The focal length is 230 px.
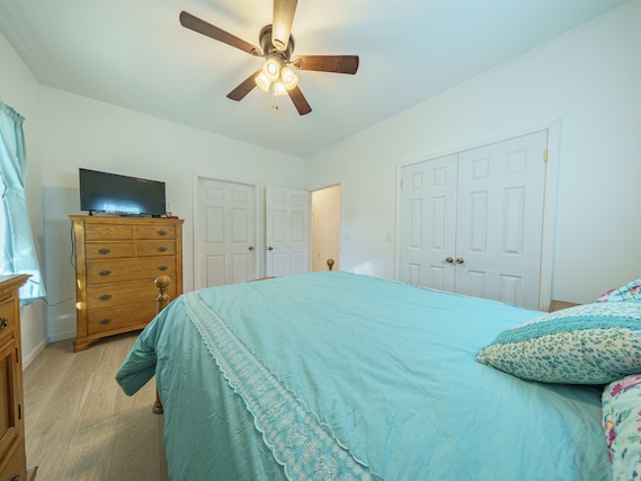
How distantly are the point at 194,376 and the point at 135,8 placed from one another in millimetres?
2171

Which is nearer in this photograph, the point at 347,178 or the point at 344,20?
the point at 344,20

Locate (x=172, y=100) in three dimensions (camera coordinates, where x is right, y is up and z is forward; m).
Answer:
(-1.57, 1.48, 2.36)

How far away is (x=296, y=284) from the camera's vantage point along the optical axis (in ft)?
5.38

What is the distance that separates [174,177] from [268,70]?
2090 millimetres

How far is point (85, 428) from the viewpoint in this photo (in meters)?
1.27

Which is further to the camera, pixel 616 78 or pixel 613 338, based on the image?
pixel 616 78

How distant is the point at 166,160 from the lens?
2816mm

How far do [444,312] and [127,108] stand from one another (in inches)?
143

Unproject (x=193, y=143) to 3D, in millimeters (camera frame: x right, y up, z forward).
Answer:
(-1707, 1293, 2993)

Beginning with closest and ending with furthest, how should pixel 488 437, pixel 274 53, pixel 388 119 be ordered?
1. pixel 488 437
2. pixel 274 53
3. pixel 388 119

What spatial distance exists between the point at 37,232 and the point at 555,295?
14.6 feet

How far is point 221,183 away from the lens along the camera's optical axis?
10.8 feet

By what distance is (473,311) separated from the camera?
3.67 ft

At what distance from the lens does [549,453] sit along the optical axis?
42 centimetres

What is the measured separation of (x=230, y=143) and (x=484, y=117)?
3046mm

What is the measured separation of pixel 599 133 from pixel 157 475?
10.6ft

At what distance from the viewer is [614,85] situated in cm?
152

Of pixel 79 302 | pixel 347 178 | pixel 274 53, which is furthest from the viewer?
pixel 347 178

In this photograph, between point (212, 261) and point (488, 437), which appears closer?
point (488, 437)

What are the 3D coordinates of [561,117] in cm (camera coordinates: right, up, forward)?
(173, 88, 170)

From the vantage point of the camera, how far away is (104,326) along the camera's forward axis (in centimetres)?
211

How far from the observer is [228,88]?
2.16m
